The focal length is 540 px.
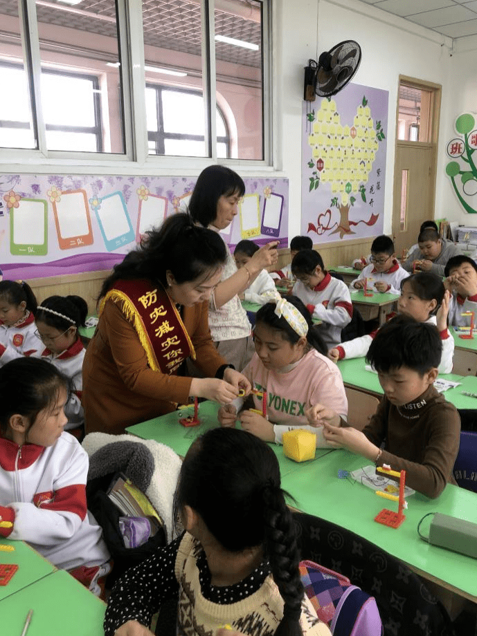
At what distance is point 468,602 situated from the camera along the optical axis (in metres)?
1.30

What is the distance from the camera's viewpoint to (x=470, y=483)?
167 cm

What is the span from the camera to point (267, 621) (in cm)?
88

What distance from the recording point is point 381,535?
51.4 inches

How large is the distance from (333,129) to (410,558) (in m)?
5.27

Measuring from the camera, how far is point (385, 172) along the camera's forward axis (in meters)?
6.70

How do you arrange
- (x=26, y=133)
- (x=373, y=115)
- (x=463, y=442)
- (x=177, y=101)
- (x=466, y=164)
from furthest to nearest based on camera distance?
(x=466, y=164), (x=373, y=115), (x=177, y=101), (x=26, y=133), (x=463, y=442)

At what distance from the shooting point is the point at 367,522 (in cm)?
136

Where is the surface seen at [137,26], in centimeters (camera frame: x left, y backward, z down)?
(76, -408, -221)

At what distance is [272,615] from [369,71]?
20.7 ft

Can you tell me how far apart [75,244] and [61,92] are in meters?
1.11

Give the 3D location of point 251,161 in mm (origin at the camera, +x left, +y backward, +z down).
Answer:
(-127, -5200, -1514)

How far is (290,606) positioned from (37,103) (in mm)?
3743

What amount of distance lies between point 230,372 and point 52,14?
10.7 ft

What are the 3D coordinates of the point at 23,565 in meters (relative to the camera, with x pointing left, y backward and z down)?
(0.48, -1.20, 0.56)

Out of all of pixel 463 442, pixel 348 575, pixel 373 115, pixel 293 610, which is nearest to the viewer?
pixel 293 610

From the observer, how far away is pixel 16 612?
1.05 meters

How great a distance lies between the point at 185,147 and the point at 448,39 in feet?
15.4

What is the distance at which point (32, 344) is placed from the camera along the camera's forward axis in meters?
3.20

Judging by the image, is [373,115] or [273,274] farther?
[373,115]

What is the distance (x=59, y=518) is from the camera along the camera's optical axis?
1323mm

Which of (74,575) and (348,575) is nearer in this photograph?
(348,575)

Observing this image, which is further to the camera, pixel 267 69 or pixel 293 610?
pixel 267 69
